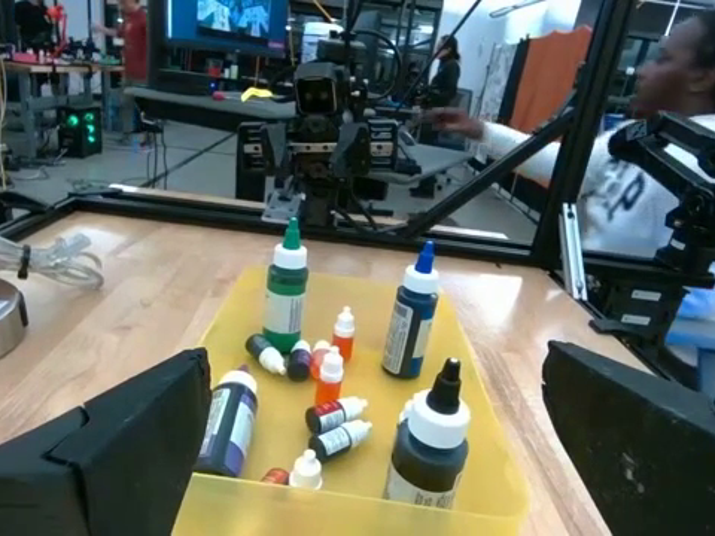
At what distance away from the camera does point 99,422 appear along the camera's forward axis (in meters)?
0.067

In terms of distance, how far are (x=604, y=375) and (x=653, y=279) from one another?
0.807m

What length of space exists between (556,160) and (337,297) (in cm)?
44.1

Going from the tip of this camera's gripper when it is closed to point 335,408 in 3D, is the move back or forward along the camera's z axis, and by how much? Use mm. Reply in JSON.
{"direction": "forward", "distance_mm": 224}

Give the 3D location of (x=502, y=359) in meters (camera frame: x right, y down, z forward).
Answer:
(0.142, 0.090, 0.482)

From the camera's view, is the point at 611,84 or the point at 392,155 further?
the point at 611,84

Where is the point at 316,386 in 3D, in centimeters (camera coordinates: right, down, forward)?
(-3.4, 9.6, 38.9)

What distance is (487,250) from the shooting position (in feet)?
2.513

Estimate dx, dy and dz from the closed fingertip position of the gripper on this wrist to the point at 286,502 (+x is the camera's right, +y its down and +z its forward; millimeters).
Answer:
(-37, 89, 111)

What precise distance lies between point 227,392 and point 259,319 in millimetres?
146

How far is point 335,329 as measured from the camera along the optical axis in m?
0.433

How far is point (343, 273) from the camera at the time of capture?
629 mm

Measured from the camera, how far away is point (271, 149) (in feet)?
1.724

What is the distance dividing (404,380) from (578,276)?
1.217ft

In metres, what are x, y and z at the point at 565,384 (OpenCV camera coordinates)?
(0.042, 0.023, 0.099)

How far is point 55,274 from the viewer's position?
454mm

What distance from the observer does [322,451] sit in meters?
0.308

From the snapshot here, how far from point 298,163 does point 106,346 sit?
29.2 centimetres

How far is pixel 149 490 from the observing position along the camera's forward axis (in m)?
0.075

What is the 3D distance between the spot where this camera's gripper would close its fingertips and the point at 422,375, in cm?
33.5

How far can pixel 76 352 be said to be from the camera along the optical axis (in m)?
0.378

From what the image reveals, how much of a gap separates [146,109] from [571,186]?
967 mm

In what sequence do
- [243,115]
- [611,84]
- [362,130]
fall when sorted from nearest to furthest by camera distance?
[362,130] < [611,84] < [243,115]

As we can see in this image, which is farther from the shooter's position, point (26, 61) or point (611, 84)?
point (26, 61)

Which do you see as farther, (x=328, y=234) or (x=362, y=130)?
(x=328, y=234)

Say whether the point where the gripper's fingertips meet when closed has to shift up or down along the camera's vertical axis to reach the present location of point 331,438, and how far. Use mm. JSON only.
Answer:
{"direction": "down", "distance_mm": 91}

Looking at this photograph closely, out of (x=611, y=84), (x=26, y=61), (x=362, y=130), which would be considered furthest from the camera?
(x=26, y=61)
